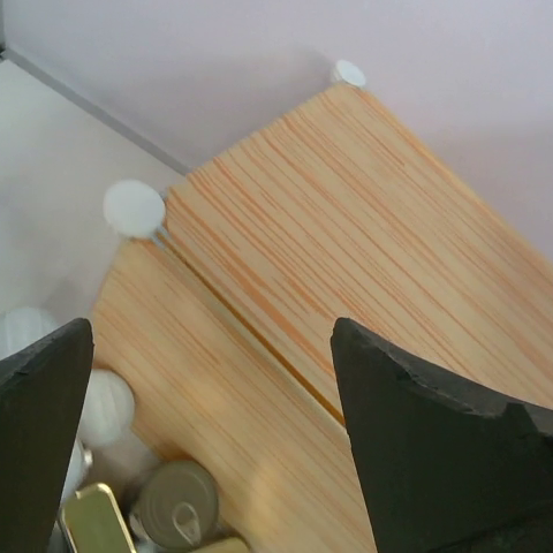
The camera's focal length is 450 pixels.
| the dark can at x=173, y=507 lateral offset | 0.04 m to the left |
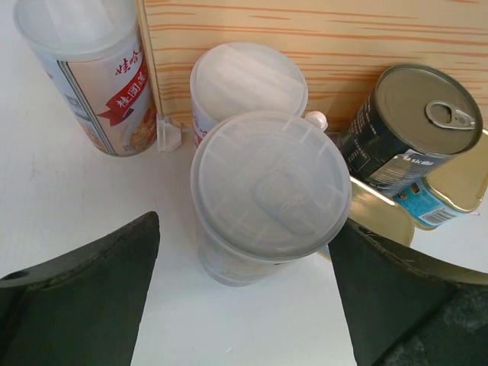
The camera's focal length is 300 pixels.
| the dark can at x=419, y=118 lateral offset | 0.12 m to the right |
